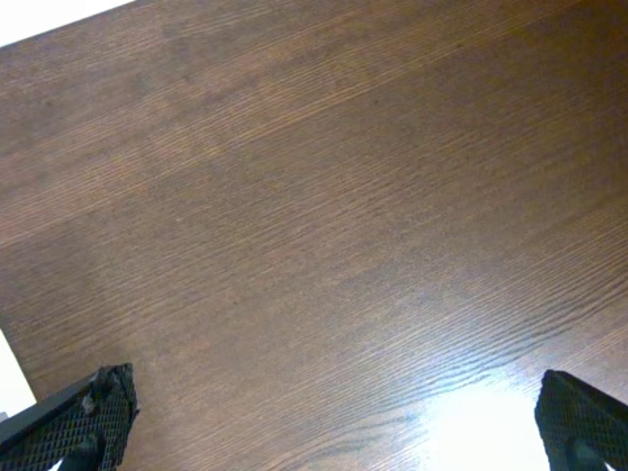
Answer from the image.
Does the camera see the spot at pixel column 569, row 398 at a greater distance than the spot at pixel column 401, row 51?
=> Nope
What is the distance between the camera and the spot at pixel column 25, row 219? Use a full sentence.
=> Along the camera's viewing axis, the spot at pixel column 25, row 219 is 349 millimeters out.
How far are the spot at pixel column 25, row 219 and the spot at pixel column 54, row 105 from each other? Use a full sentence.
=> The distance from the spot at pixel column 25, row 219 to the spot at pixel column 54, row 105 is 97 millimeters.
Let me check the distance from the spot at pixel column 569, row 398 to the spot at pixel column 336, row 45. Use a full sentence.
=> The distance of the spot at pixel column 569, row 398 from the spot at pixel column 336, row 45 is about 362 millimeters.
From the spot at pixel column 401, row 51, how far is the spot at pixel column 623, row 49? Use a full sentence.
=> The segment joining the spot at pixel column 401, row 51 and the spot at pixel column 623, row 49 has a length of 225 millimeters.
From this vantage point, how far off is the spot at pixel column 336, row 45? Use a full sentence.
=> Looking through the camera, the spot at pixel column 336, row 45 is about 379 millimeters away.
I'm checking: the spot at pixel column 435, row 348 further than 200 millimeters from the camera?
=> Yep
